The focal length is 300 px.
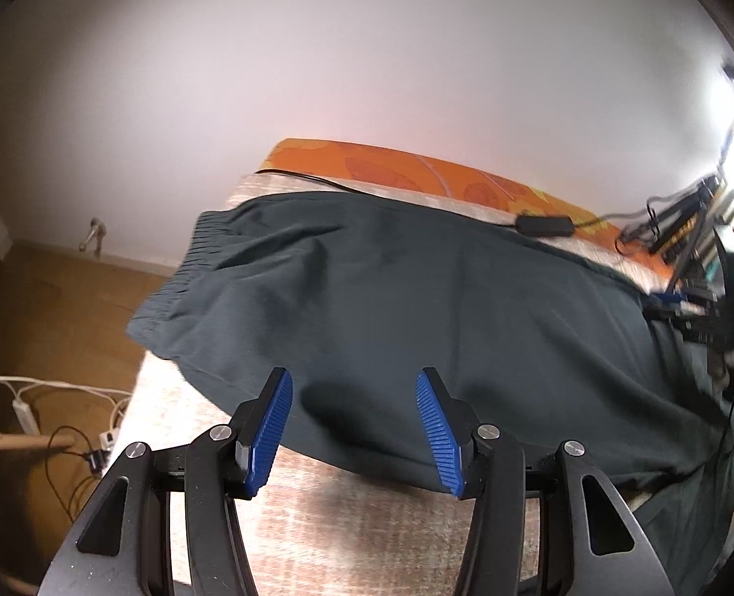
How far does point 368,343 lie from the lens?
0.159 metres

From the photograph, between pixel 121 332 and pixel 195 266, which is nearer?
pixel 195 266

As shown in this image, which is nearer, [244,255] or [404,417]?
[404,417]

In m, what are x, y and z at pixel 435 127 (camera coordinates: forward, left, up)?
(0.274, -0.074, 0.179)

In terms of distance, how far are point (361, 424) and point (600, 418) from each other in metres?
0.159

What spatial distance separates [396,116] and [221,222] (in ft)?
0.682

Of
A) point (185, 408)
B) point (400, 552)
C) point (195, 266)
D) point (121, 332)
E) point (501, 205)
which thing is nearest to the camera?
point (400, 552)

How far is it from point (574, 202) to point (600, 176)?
0.054 meters

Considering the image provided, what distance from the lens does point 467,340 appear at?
169 millimetres

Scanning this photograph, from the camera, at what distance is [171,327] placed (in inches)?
5.27

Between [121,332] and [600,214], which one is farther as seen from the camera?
[121,332]

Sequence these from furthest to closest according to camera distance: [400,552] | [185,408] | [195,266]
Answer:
[195,266]
[185,408]
[400,552]

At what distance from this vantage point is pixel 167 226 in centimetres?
43.1

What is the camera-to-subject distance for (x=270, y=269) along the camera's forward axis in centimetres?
16.5

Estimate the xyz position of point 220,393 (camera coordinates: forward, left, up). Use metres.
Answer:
(0.128, 0.070, -0.046)

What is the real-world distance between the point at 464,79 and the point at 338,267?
0.227 metres

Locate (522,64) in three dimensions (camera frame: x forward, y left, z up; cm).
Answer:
(19.4, -15.3, 22.3)

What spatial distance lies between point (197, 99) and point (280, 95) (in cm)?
10.7

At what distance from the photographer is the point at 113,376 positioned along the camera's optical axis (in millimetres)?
401

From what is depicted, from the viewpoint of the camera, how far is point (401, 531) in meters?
0.108

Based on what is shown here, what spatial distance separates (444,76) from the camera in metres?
0.225

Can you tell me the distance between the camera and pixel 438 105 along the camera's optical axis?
25.2cm

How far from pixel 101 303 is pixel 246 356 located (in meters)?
0.626
